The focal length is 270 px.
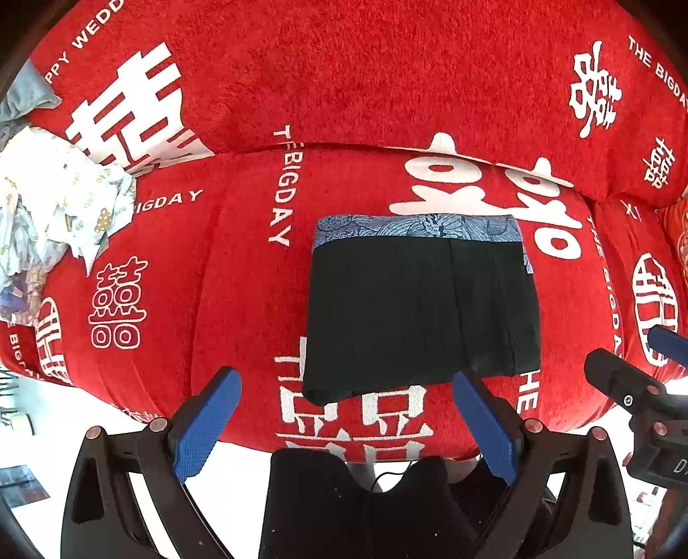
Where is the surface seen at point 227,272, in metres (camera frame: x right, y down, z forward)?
(-0.180, -0.031, 0.376)

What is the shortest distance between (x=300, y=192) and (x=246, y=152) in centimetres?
16.3

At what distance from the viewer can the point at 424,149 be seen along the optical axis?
364mm

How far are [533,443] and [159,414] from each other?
0.520m

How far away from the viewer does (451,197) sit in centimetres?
37.0

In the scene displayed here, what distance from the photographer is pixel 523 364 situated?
0.237 metres

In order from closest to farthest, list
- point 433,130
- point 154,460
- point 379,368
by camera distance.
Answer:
point 154,460
point 379,368
point 433,130

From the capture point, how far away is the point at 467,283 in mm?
266

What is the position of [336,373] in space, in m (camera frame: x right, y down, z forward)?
(-0.009, 0.081, 0.255)

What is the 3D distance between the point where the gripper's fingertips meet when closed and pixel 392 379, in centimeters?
13.8

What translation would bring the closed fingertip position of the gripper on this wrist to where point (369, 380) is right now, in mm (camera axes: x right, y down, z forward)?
(23, 52, 120)

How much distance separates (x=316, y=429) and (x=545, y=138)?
0.587 meters

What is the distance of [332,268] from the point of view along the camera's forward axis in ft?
0.929

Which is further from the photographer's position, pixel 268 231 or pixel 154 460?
pixel 268 231

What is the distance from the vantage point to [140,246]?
38.6 centimetres

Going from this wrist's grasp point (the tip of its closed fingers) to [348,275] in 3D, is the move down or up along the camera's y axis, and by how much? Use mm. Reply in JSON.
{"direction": "up", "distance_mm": 52}

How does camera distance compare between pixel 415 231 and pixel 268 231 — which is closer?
pixel 415 231

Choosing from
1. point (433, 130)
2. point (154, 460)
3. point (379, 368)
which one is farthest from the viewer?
point (433, 130)

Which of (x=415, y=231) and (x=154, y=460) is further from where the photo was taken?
(x=415, y=231)

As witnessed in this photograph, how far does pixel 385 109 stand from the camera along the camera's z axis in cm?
31.6

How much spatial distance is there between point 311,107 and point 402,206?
0.206 meters

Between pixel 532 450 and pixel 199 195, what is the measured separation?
54.9 centimetres

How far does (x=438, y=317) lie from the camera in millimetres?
260

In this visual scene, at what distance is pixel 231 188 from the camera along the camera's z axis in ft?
1.402

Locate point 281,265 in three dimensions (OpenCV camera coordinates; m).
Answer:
(-0.090, -0.037, 0.360)

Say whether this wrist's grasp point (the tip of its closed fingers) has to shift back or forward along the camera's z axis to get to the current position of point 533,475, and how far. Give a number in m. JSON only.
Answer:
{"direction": "back", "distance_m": 0.085}

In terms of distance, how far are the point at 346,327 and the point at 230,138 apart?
403 millimetres
